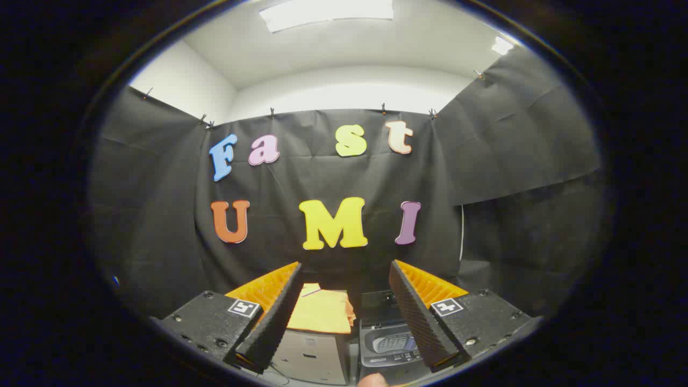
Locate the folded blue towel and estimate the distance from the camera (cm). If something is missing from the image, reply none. none
What's nearer the camera in this picture, the folded yellow-orange cloth or pixel (323, 133)? If something is missing from the image, reply none. folded yellow-orange cloth
